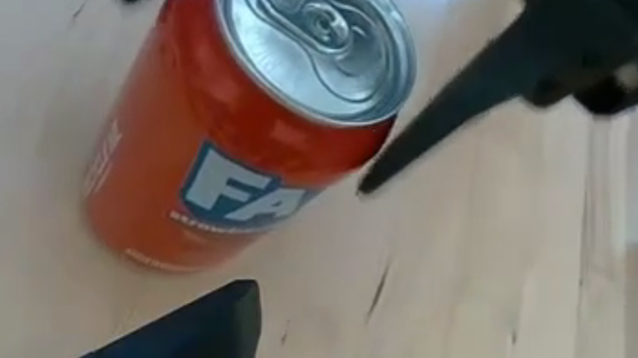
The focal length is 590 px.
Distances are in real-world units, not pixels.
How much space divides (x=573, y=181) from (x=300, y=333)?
0.763 feet

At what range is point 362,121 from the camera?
140 mm

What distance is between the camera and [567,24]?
149mm

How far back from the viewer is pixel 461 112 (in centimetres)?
15.7

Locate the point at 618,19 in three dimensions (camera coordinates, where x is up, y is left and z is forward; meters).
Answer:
(0.042, -0.078, 0.145)

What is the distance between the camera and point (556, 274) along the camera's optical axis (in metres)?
0.340

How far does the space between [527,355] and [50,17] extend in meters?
0.272

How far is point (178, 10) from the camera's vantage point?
0.139 m

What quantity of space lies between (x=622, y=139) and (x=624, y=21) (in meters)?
0.332

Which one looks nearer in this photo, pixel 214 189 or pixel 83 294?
pixel 214 189

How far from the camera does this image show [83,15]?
0.252 meters

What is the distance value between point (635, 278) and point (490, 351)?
159mm

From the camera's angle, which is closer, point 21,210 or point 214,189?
point 214,189

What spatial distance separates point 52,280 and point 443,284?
0.173 meters

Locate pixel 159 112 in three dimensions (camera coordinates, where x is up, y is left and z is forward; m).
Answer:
(0.016, 0.038, 0.151)

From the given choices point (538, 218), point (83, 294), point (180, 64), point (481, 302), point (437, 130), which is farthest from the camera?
point (538, 218)

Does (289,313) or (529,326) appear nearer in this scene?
(289,313)

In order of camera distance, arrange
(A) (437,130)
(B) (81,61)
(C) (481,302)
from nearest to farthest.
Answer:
(A) (437,130), (B) (81,61), (C) (481,302)

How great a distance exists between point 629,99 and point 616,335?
23.5cm

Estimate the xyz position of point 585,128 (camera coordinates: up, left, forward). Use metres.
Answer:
(0.037, -0.196, 0.412)

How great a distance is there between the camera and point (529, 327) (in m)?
0.313

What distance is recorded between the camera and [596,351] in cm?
33.5

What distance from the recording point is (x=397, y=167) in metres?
0.162
